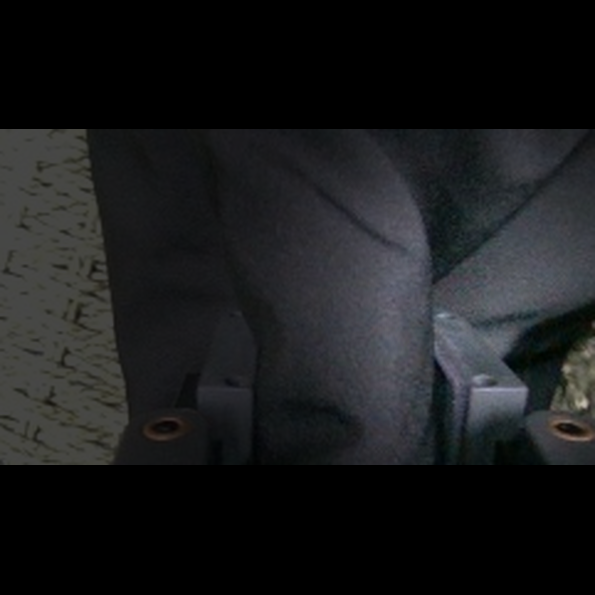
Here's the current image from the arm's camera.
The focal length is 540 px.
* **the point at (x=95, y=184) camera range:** 140 mm
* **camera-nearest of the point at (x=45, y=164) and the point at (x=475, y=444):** the point at (x=475, y=444)
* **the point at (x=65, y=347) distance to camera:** 154 mm
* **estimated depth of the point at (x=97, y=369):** 155 mm
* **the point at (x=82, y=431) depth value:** 156 mm
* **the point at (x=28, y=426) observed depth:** 155 mm
